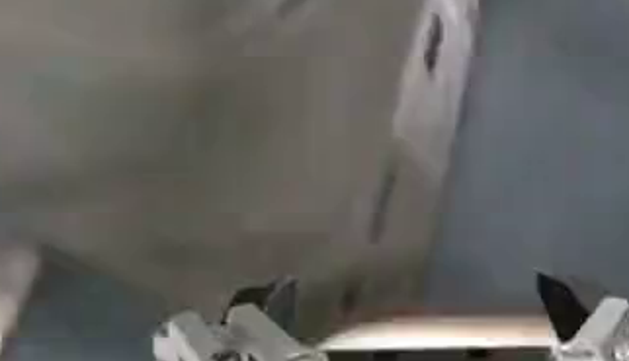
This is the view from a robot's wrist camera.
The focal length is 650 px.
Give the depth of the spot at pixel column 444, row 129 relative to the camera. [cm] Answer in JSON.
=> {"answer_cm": 72.6}
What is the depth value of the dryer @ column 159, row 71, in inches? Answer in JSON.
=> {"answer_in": 17.2}
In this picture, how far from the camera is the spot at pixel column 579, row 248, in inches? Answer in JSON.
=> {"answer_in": 24.0}
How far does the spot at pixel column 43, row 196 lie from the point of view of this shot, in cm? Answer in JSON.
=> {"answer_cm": 40.0}
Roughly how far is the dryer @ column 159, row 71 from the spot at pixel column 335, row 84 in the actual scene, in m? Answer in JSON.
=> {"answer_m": 0.182}
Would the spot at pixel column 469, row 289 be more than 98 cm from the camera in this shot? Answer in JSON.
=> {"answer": false}
